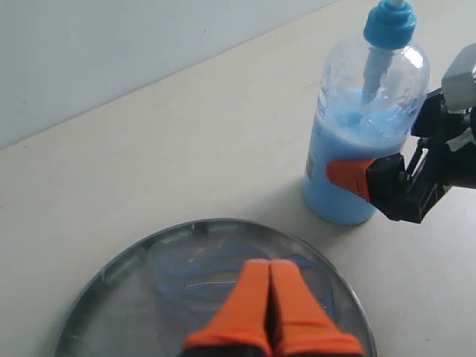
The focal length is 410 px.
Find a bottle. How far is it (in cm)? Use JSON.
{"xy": [375, 73], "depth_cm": 30.2}
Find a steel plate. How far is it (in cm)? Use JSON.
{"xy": [162, 289], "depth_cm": 38.7}
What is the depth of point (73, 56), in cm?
47.4
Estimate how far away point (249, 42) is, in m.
0.646
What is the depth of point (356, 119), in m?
0.320
